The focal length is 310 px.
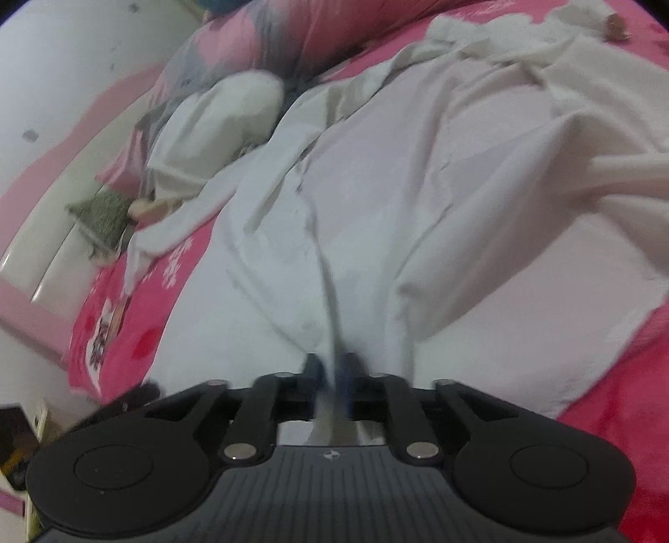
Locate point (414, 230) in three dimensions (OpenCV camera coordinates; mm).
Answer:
(49, -34, 180)

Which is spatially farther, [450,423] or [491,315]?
[491,315]

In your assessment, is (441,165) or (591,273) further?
(441,165)

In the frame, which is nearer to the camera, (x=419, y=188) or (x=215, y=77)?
(x=419, y=188)

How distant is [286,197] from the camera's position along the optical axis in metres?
0.307

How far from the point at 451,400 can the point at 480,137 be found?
202 mm

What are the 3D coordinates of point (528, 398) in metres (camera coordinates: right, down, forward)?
(0.076, 0.043, 0.099)

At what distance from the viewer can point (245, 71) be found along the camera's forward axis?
1.903 feet

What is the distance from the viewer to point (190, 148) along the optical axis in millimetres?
483

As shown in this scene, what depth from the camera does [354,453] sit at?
58 mm

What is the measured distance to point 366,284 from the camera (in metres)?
0.165

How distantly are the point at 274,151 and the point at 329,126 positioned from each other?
83 mm

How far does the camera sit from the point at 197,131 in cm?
47.6

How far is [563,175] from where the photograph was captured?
13.3cm

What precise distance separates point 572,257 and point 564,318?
0.033 meters

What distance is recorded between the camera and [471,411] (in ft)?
0.227

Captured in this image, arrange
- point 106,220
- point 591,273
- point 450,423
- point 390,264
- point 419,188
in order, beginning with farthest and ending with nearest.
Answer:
1. point 106,220
2. point 419,188
3. point 390,264
4. point 591,273
5. point 450,423

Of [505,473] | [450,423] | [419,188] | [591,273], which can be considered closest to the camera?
[505,473]

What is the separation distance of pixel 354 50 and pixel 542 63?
582 mm

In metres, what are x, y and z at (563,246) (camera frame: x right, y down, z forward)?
(0.112, -0.020, 0.122)

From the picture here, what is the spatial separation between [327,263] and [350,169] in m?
0.122

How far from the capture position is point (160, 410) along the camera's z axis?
0.069 m

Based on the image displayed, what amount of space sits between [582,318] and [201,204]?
1.776ft
